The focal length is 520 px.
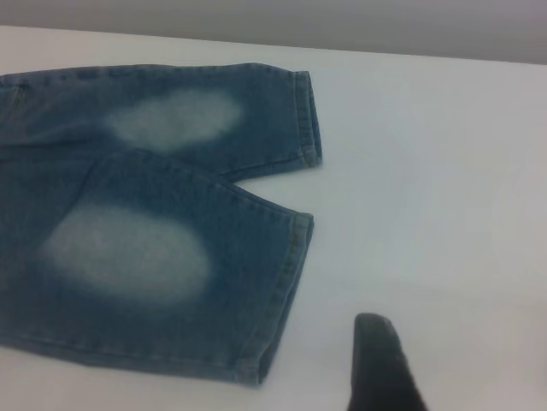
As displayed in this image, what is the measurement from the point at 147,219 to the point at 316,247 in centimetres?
17.3

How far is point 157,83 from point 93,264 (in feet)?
0.92

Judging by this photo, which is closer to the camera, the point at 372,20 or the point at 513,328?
the point at 513,328

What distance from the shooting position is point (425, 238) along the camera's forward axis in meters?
0.52

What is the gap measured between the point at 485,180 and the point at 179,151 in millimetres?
338

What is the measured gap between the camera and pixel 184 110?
0.64 m

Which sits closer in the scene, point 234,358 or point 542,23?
point 234,358

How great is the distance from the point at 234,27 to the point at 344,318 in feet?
1.71

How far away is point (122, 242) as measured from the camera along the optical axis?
51.2 centimetres

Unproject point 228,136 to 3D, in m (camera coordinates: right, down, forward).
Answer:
(-0.047, -0.086, 0.612)

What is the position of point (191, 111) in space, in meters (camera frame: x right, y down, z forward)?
(-0.095, -0.121, 0.642)

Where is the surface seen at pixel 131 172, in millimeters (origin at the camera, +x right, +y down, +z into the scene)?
(-145, -39, 551)

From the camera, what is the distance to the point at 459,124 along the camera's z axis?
0.61m

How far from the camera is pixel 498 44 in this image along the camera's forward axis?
0.74 metres

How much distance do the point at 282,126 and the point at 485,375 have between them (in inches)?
13.50

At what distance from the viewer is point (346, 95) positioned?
0.66m

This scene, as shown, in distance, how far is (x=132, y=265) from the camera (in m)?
0.50

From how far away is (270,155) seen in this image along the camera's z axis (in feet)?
1.93

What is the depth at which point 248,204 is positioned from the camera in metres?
0.54

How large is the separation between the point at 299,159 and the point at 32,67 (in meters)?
0.42

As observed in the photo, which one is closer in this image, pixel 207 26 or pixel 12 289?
pixel 12 289
